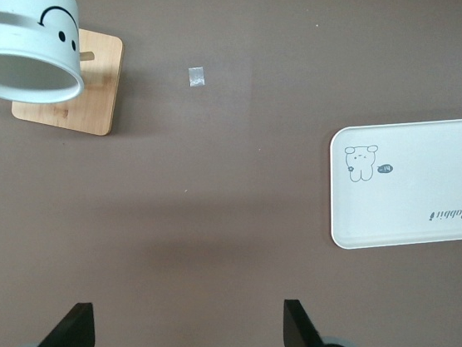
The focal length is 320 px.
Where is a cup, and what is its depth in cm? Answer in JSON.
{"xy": [19, 37], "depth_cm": 24.1}
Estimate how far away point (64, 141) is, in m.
0.544
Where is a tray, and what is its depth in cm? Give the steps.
Location: (403, 176)
Edge pixels: (399, 124), (407, 243)
Span in the image = √((407 − 399)² + (243 − 124)²) = 119 px
Real span ≈ 21.7 cm
Depth = focal length × real span ÷ span in the image = 320 × 21.7 ÷ 119 = 58.4 cm
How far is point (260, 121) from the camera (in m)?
0.550
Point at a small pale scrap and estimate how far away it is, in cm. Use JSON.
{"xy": [196, 74], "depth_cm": 53.5}
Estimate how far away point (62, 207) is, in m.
0.560
